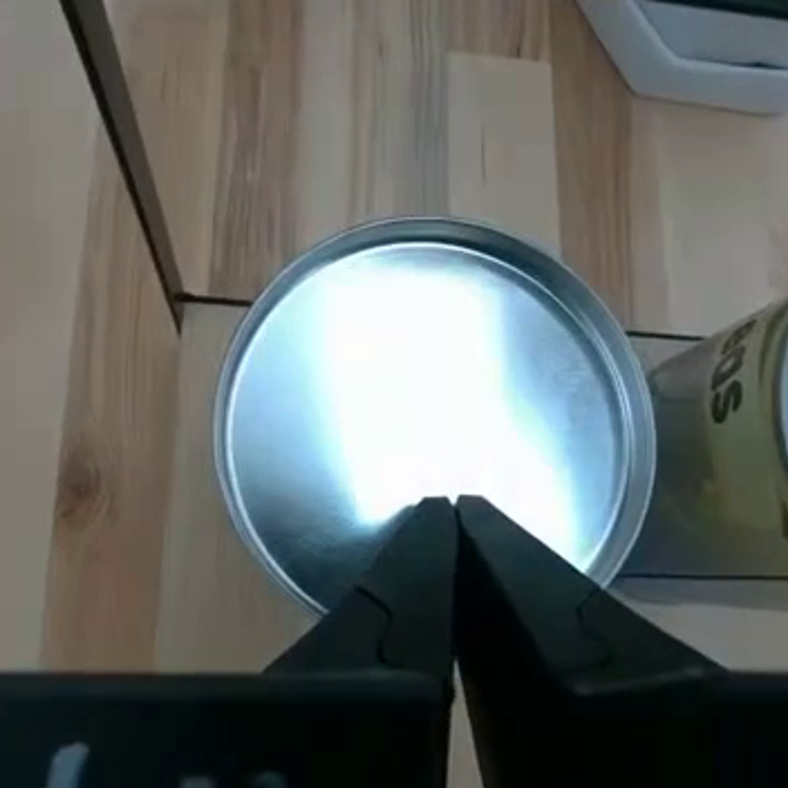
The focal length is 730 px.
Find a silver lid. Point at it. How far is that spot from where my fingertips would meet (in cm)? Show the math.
Where the fingertips would meet: pixel (455, 535), depth: about 10.9 cm
Silver lid: pixel (430, 377), depth: about 12.2 cm
Ahead = object depth - fingertip depth = 12.2 - 10.9 = 1.3 cm
Right of the fingertips: about -0.3 cm
Down from the fingertips: about -2.4 cm
Straight-line distance = sqrt(ahead^2 + right^2 + down^2) = sqrt(1.3^2 + (-0.3)^2 + (-2.4)^2) = 2.7 cm
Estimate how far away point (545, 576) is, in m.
0.079
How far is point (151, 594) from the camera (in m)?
0.234
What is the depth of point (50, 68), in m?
0.268
